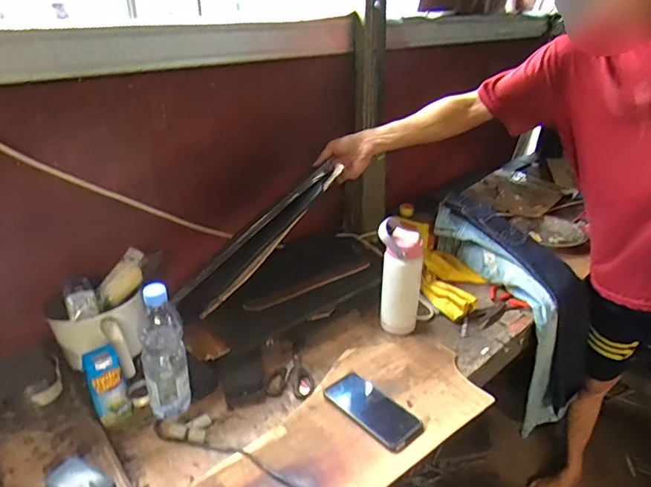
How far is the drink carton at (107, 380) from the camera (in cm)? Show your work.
Edge pixels: (95, 348), (117, 424)
Physical size ≈ 12.6 cm
Apparent size = √((117 − 95)² + (424 − 348)²) = 79 px
Focal length ≈ 470 px
Depth = focal length × physical size ÷ apparent size = 470 × 12.6 ÷ 79 = 75.0 cm
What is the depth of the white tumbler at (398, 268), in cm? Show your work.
Edge pixels: (397, 217), (400, 335)
Physical size ≈ 24.1 cm
Apparent size = √((400 − 397)² + (335 − 217)²) = 118 px
Depth = focal length × physical size ÷ apparent size = 470 × 24.1 ÷ 118 = 96.0 cm
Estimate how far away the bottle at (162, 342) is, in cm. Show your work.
Edge pixels: (153, 281), (170, 419)
Physical size ≈ 21.8 cm
Apparent size = √((170 − 153)² + (419 − 281)²) = 139 px
Depth = focal length × physical size ÷ apparent size = 470 × 21.8 ÷ 139 = 73.7 cm
